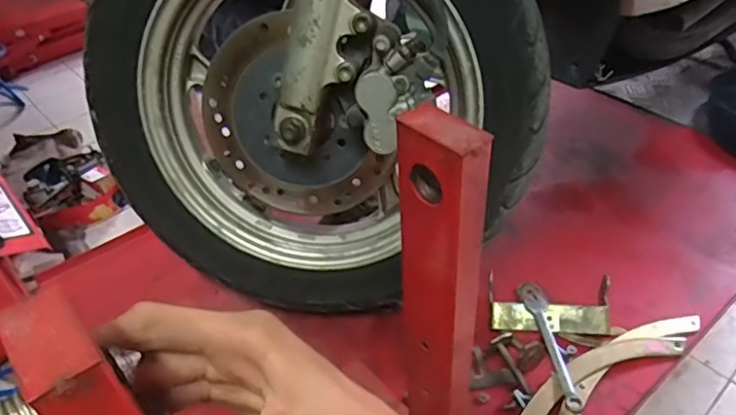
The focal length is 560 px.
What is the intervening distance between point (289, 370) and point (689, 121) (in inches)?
36.42

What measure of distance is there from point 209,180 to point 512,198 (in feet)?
1.043

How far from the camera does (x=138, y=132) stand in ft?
1.863

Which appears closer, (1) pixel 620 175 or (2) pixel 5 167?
(1) pixel 620 175

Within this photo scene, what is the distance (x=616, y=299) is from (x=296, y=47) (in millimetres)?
468

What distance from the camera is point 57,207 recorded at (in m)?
1.621

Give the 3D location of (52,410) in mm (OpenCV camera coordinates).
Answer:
(-85, 55, 154)

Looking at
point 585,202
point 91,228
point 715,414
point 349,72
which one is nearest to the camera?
point 349,72

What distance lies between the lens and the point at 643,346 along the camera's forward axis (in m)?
0.571

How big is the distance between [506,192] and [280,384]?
37.1 centimetres

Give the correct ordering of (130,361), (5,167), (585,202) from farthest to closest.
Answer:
1. (5,167)
2. (585,202)
3. (130,361)

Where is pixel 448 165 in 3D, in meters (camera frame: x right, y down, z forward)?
(0.033, -0.017, 0.228)

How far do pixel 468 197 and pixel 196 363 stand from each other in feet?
0.433

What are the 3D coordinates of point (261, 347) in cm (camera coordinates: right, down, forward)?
(-4.2, 5.6, 22.2)

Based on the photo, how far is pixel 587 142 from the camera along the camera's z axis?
884mm

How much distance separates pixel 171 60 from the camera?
1.834 feet

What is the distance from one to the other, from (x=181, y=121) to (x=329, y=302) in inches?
9.65

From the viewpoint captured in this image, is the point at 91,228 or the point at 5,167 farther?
the point at 5,167

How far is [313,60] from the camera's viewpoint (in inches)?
18.03

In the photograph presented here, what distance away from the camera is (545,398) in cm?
52.4

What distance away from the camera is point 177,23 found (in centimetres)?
54.0

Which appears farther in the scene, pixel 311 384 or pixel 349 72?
pixel 349 72

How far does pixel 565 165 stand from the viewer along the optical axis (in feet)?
2.733
